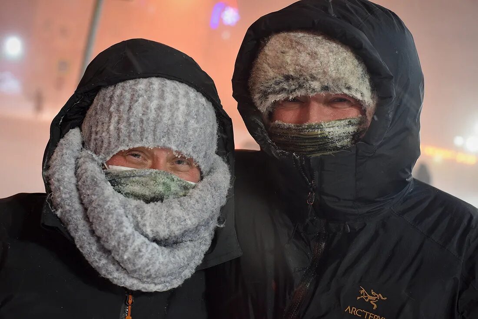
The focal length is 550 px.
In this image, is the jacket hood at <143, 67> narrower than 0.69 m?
yes

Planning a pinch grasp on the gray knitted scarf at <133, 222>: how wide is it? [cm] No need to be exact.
Maybe 24 cm.

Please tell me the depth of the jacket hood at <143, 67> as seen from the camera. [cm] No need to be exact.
Approximately 85 cm.

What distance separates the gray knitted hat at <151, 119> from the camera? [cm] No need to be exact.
Approximately 82 cm.

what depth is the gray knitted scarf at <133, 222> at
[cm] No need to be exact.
I'd say 76 cm.

